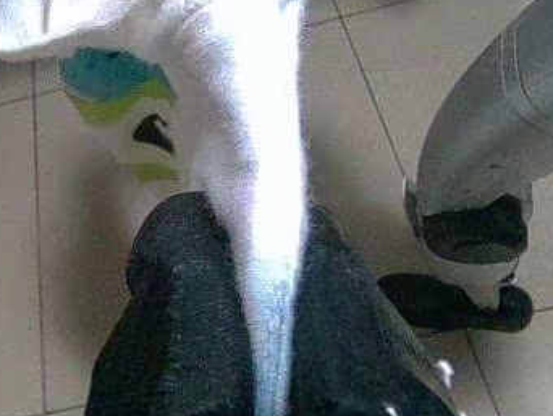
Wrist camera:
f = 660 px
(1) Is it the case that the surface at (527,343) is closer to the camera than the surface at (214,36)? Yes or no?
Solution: no
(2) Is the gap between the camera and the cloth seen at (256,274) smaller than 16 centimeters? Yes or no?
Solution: yes
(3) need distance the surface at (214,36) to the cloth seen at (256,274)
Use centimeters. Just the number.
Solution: 2.7
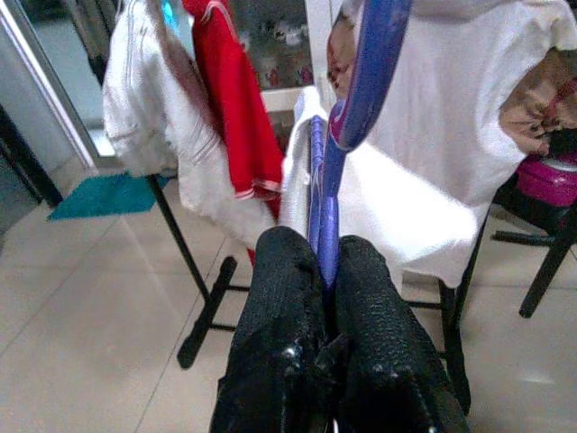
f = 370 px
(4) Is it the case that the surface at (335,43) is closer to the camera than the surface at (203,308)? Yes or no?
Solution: yes
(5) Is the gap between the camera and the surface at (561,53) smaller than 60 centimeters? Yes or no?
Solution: yes
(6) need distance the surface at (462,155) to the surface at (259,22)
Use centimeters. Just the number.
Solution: 75.9
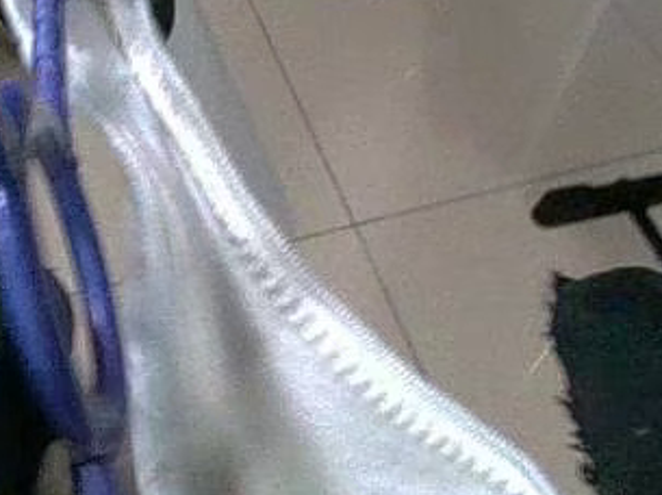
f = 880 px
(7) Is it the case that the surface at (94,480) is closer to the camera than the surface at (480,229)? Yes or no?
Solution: yes
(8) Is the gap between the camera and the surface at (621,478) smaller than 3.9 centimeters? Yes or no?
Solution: no
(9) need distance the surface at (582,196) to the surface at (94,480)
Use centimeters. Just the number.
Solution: 102.6
